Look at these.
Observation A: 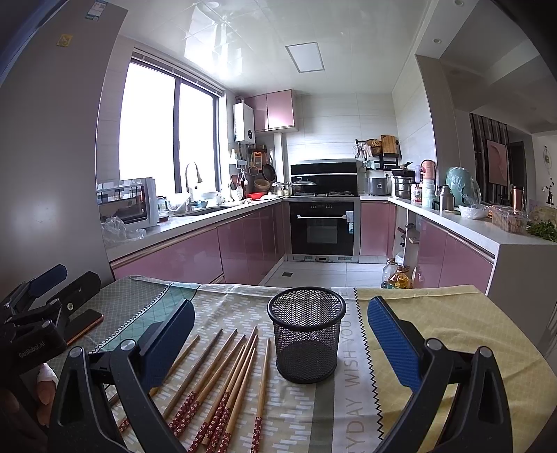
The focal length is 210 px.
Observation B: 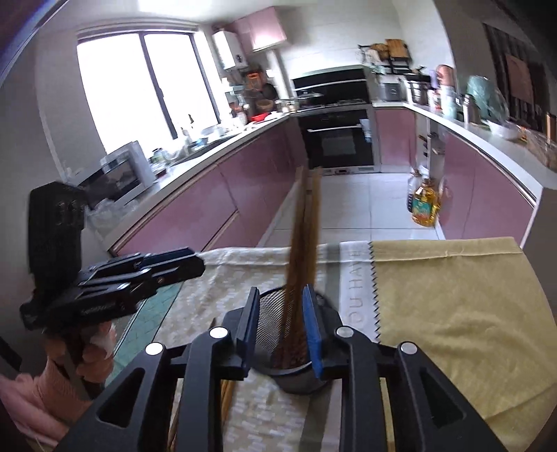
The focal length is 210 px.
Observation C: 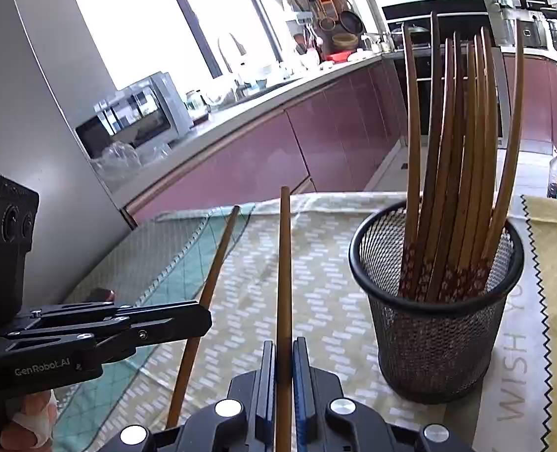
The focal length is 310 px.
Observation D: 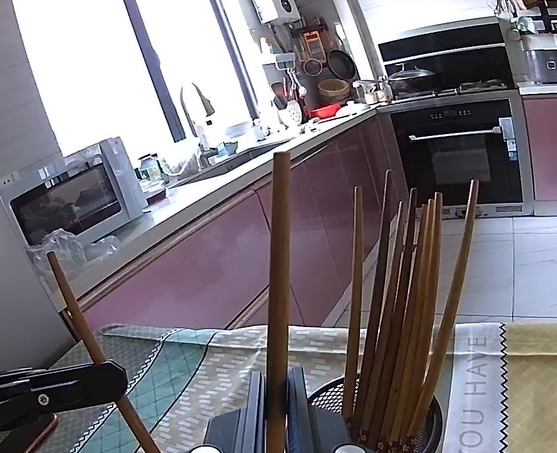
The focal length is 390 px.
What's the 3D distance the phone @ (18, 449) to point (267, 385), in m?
0.475 m

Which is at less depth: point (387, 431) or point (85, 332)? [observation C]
Point (387, 431)

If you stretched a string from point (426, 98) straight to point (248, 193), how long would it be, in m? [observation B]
1.699 m

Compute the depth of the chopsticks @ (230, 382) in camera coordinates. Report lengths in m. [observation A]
0.218 m

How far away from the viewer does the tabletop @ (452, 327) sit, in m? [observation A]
0.247 m

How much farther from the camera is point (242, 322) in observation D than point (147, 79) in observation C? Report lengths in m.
0.301 m

